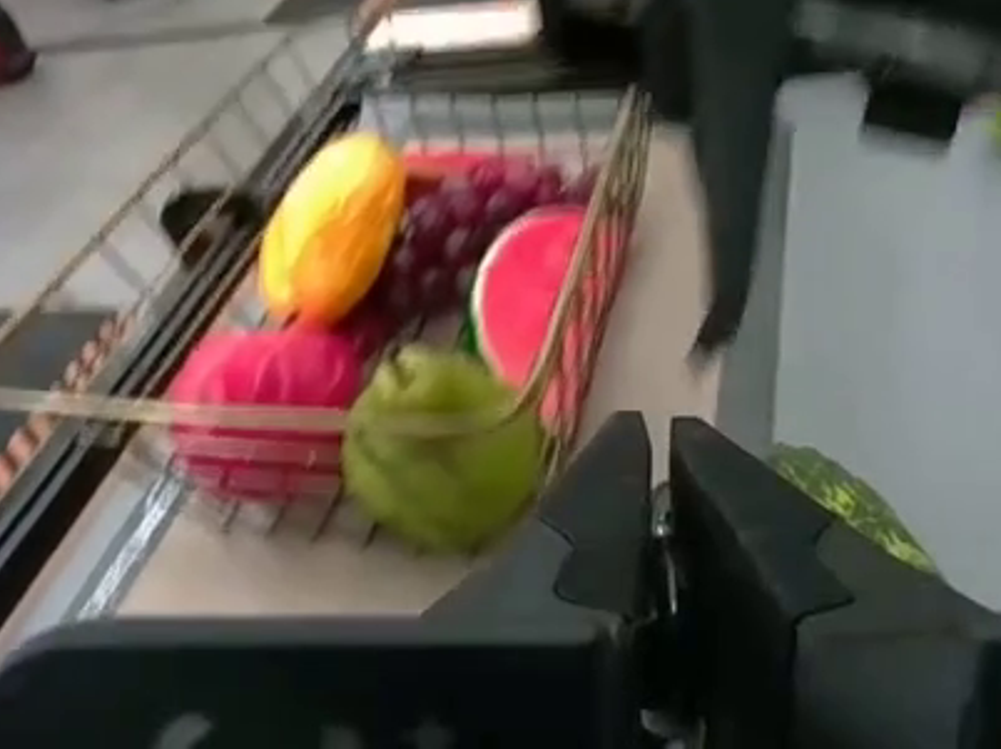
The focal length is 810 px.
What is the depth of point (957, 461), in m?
0.324
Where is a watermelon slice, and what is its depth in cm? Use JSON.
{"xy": [524, 265], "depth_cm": 39.5}
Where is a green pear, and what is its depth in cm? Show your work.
Position in the image: (441, 486)
Edges: (392, 531), (491, 373)
Apparent size = sqrt((491 - 392)^2 + (531 - 373)^2) = 186 px
Actual size ≈ 7.0 cm
Depth = focal length * actual size / apparent size = 810 * 7.0 / 186 = 30.5 cm
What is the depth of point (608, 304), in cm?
41.3
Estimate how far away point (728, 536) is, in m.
0.073
